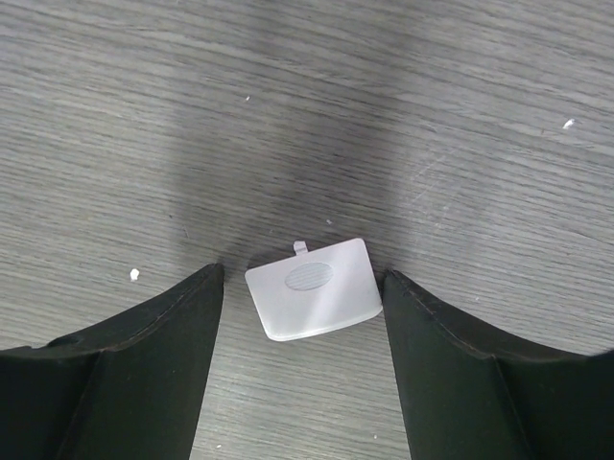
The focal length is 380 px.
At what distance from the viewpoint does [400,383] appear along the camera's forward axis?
0.119m

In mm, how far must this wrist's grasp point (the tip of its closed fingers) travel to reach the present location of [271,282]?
12

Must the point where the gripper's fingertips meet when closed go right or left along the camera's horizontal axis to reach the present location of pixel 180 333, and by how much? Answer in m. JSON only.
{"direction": "left", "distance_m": 0.031}

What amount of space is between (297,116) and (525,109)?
0.079 m

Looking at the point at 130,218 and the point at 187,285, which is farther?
the point at 130,218

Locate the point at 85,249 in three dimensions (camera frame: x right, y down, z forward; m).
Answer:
(-0.089, 0.008, 0.148)

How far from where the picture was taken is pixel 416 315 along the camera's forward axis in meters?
0.102

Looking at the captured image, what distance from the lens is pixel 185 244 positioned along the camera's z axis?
14.7 cm

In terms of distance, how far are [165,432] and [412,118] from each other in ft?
0.395

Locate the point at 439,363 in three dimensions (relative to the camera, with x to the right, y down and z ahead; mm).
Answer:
(30, 30, 84)

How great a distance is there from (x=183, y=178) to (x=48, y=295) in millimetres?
80

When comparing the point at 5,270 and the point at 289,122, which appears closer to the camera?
the point at 289,122

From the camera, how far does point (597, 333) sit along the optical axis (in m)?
0.158

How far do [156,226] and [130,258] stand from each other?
0.018 metres

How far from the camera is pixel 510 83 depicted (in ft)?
0.415

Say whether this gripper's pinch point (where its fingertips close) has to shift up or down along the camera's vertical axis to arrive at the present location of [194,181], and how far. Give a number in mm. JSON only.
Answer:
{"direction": "up", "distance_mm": 36}

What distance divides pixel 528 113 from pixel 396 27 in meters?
0.055

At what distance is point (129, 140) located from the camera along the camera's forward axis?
134 millimetres

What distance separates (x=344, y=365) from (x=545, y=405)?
12.0 centimetres

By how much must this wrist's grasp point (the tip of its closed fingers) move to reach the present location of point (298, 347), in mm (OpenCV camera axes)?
(-1, 33, 13)

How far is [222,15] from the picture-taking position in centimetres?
12.1

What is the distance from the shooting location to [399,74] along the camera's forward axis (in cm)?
12.6

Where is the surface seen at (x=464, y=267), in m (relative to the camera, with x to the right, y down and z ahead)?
(0.062, 0.015, 0.149)

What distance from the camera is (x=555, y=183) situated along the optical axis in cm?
13.7
